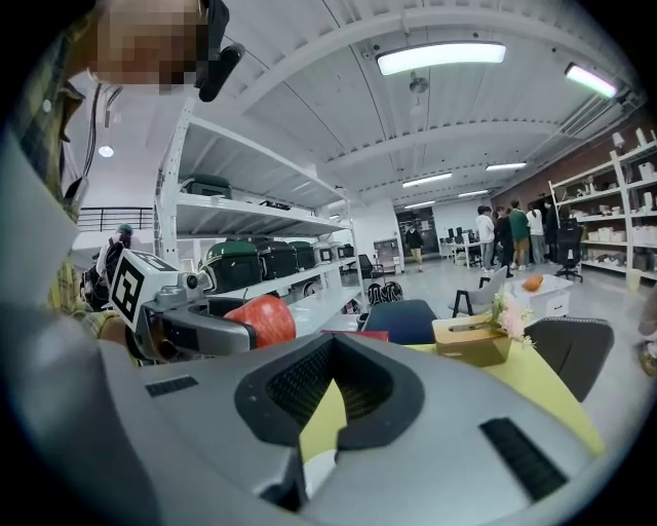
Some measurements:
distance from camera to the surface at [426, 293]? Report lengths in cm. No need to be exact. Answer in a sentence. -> The surface at [426, 293] sits 283 centimeters from the camera.
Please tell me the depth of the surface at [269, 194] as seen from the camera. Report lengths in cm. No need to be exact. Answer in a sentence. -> From the viewpoint of this photo, the surface at [269, 194] is 155 centimeters away.
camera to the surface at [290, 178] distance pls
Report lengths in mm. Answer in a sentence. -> The distance between the lens and the surface at [290, 178] is 1281 millimeters.
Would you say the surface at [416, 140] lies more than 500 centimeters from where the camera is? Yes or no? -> no
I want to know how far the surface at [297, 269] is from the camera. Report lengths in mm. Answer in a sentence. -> The z-distance from the camera to the surface at [297, 269] is 1122 millimeters.
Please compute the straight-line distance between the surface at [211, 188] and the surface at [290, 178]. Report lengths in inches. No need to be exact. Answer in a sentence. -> From the surface at [211, 188] to the surface at [290, 178] it is 29 inches.
